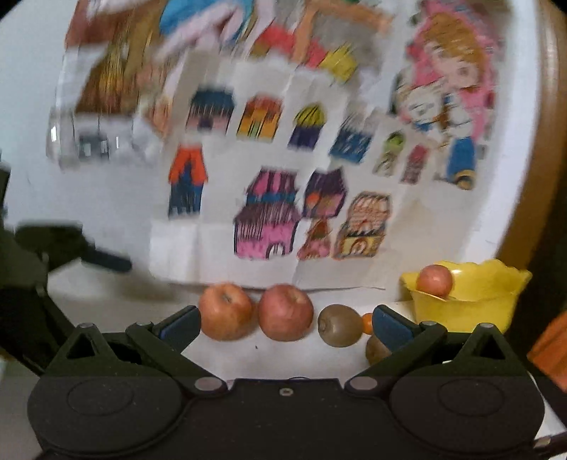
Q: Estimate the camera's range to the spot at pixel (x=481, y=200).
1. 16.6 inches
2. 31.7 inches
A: 1
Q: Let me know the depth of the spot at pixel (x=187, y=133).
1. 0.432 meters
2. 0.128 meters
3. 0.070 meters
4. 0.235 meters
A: 4
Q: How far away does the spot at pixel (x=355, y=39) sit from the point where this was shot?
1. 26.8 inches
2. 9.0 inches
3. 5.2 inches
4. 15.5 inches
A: 2
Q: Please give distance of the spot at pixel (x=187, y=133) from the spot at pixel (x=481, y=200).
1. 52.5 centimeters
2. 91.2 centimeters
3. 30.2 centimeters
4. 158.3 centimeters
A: 1
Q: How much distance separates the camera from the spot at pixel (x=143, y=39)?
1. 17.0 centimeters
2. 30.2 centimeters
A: 1
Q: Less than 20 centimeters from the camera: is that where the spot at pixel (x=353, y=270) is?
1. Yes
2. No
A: 2
